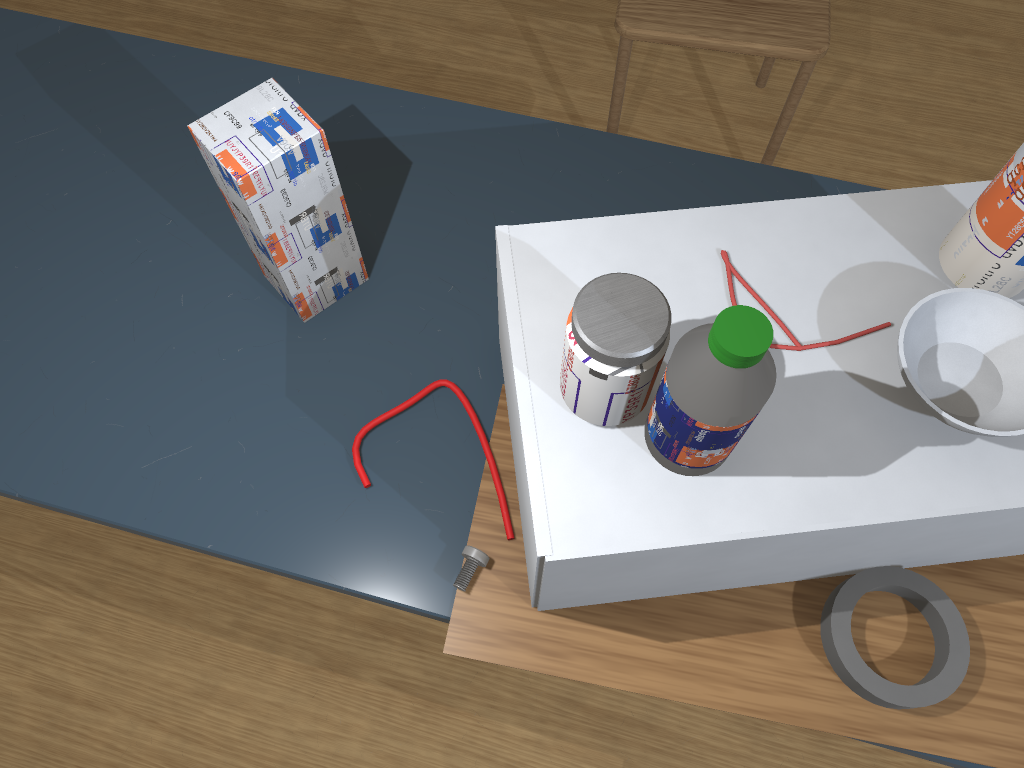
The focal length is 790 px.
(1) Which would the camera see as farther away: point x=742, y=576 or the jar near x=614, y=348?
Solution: Point x=742, y=576.
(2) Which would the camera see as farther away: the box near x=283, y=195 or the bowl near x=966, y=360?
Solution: The box.
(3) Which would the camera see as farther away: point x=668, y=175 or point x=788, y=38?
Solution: Point x=788, y=38.
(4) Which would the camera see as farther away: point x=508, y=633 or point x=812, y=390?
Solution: Point x=508, y=633.
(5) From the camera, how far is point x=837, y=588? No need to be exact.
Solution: 649 mm.
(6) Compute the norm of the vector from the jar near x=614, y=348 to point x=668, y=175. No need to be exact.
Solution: 472 mm.
